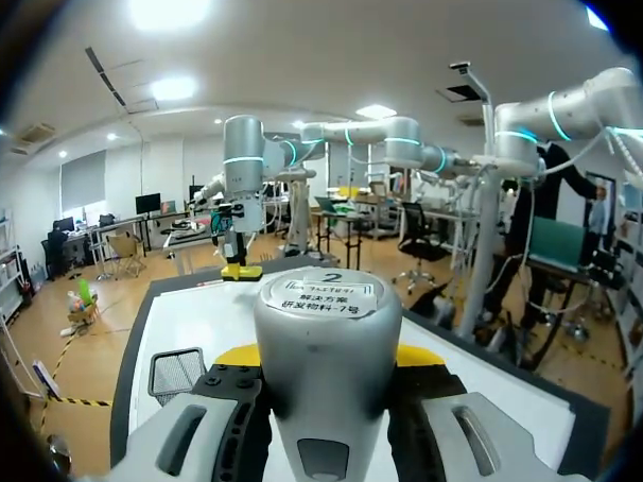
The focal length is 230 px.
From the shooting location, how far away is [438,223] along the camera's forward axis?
10.997 ft

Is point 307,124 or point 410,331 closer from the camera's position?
point 410,331

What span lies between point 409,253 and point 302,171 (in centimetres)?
136.1

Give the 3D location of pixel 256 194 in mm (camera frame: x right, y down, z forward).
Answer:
(-156, -110, 513)

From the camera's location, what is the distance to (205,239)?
1.432m

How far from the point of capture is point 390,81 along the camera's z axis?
250.1 centimetres

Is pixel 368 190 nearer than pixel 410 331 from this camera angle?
No

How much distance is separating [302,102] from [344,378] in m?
4.285

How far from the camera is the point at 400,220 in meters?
4.781

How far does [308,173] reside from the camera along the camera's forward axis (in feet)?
7.176

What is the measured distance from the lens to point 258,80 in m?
2.495

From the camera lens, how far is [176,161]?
3.967 meters

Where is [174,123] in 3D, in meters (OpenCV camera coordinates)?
(-2.868, -2.283, 3.223)

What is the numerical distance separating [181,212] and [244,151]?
182.86 inches

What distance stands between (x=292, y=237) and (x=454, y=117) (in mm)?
3845

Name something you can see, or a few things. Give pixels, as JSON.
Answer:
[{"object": "probe", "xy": [326, 306]}]

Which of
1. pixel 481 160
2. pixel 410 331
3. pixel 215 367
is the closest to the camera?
pixel 215 367

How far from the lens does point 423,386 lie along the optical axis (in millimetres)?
60
